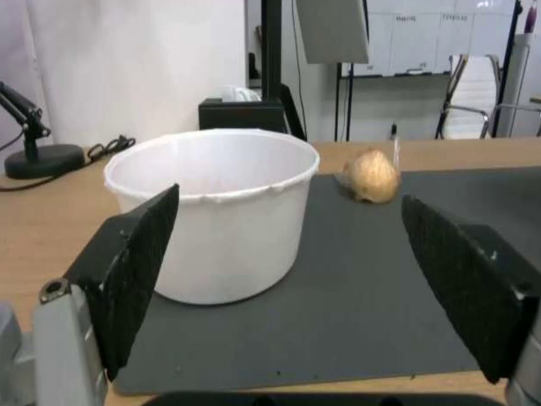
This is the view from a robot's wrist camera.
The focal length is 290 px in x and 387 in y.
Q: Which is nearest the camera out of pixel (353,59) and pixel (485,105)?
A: pixel (353,59)
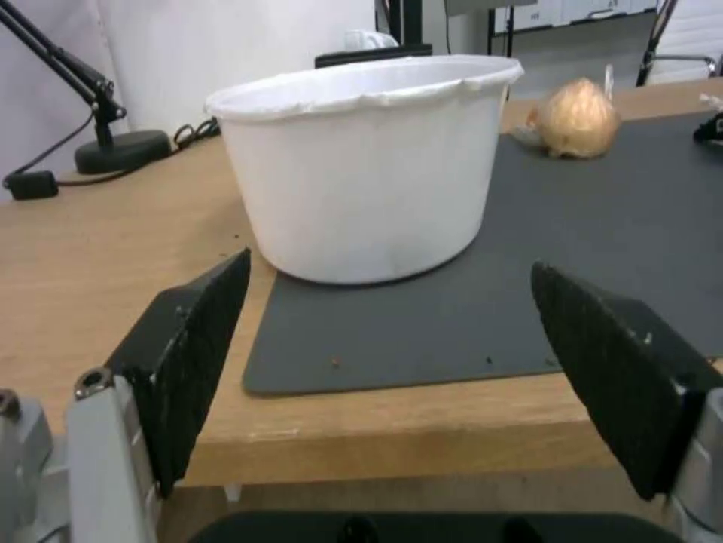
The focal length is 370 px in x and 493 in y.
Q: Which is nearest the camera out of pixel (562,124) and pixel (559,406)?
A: pixel (559,406)
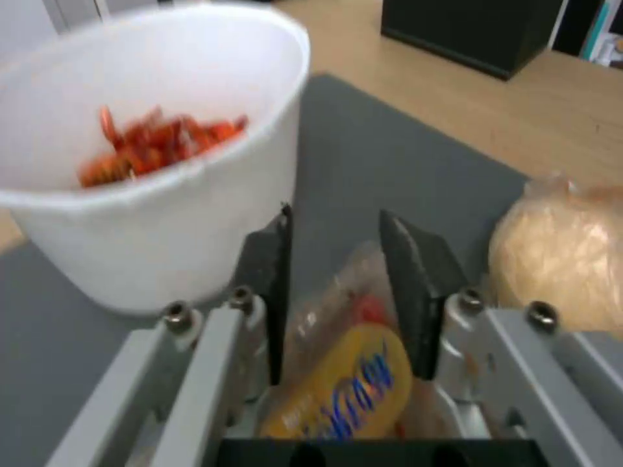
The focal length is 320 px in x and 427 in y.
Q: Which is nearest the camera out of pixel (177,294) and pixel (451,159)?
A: pixel (177,294)
